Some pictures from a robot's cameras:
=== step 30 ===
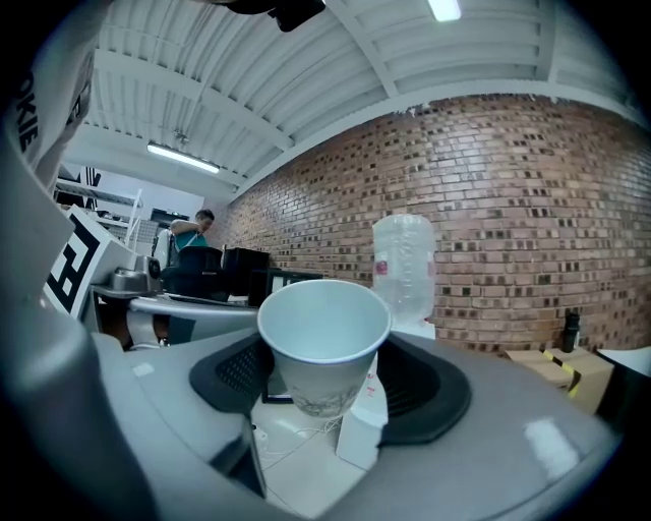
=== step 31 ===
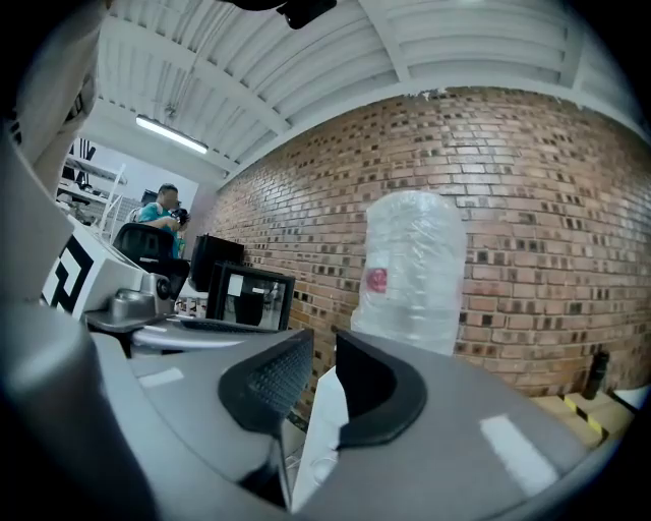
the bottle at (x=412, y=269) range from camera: 268 mm
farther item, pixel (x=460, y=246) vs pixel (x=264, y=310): pixel (x=264, y=310)
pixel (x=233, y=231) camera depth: 1633 mm
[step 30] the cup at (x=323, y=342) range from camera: 100 mm
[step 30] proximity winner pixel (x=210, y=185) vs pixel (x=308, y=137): pixel (x=308, y=137)
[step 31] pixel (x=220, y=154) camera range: 2094 mm
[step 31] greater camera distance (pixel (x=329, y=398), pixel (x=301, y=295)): pixel (x=301, y=295)
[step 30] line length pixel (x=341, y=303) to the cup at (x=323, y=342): 32 mm
